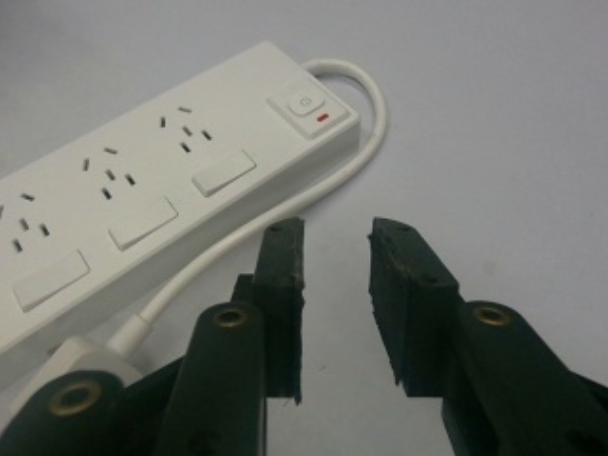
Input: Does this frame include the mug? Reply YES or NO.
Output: NO
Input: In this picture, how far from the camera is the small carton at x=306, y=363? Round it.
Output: no small carton visible
Input: which one is more distant the surface at x=244, y=249 or the surface at x=582, y=97
Output: the surface at x=582, y=97
